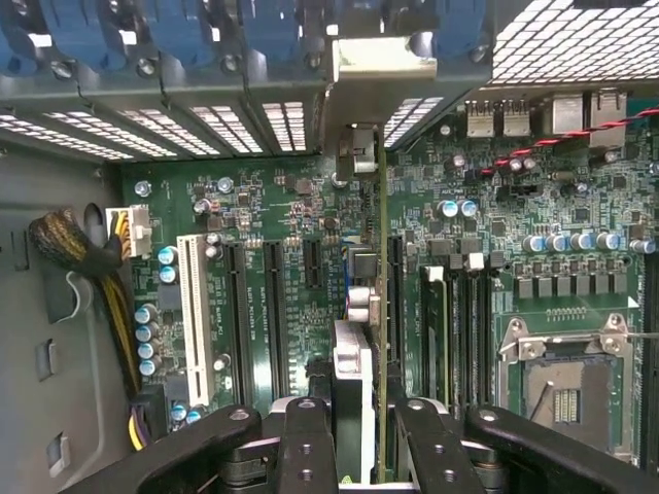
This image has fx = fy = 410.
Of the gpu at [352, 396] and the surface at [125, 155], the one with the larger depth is the surface at [125, 155].
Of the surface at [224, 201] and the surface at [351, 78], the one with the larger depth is the surface at [224, 201].
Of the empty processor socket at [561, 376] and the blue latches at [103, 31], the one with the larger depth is the empty processor socket.
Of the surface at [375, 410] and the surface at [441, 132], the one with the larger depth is the surface at [441, 132].
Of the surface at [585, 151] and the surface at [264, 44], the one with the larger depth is the surface at [585, 151].
